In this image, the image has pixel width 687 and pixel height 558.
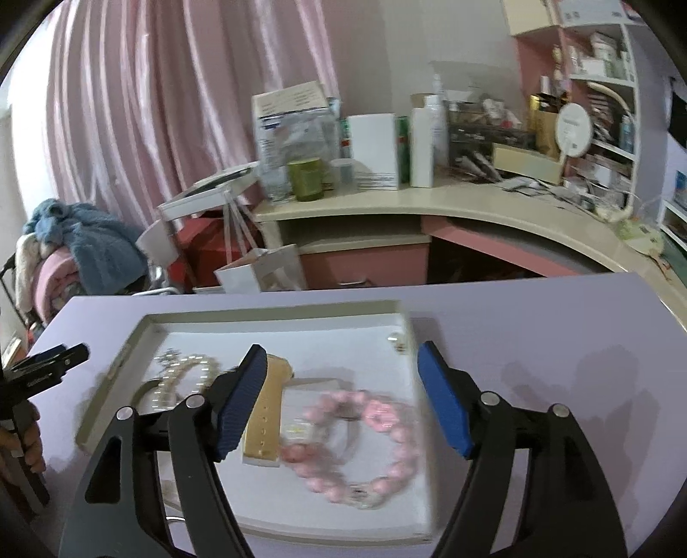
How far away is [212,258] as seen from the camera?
609mm

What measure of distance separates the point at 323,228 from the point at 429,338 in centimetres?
47.9

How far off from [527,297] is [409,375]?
0.168 metres

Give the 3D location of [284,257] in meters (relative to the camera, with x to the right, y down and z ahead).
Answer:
(-0.133, -0.050, 0.588)

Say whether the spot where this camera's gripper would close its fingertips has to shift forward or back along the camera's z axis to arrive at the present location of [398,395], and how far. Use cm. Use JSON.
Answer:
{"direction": "forward", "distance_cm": 5.0}

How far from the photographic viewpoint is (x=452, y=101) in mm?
614

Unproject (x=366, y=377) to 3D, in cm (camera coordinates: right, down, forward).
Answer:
(1.8, 7.7, 19.8)

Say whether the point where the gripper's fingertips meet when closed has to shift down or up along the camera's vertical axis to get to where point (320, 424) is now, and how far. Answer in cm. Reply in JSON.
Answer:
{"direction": "down", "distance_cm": 6.7}

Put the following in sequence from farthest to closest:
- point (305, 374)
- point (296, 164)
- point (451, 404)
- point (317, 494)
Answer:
point (296, 164)
point (305, 374)
point (317, 494)
point (451, 404)

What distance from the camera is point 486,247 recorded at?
0.495 m

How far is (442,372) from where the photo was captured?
0.292ft

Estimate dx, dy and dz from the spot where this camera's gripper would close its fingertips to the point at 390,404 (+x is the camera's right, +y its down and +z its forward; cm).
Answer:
(3.0, 4.6, 2.9)

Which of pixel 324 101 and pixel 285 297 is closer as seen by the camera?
pixel 285 297

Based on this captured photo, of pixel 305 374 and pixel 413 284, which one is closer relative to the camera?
pixel 305 374

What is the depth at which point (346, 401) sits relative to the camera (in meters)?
0.175

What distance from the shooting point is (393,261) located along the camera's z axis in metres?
0.643

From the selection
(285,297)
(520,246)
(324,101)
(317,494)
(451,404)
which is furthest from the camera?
(324,101)

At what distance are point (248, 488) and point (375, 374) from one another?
0.130 m

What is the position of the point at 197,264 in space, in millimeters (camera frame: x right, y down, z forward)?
(-385, -40, 626)

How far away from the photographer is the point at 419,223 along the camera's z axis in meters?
0.630

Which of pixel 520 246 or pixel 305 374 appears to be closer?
pixel 305 374

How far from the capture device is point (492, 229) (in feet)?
1.633

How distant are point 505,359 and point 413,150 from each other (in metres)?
0.532

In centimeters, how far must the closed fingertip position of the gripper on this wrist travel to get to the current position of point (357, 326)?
11.2

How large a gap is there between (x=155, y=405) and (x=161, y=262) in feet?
1.581

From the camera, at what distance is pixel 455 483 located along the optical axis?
0.118 meters
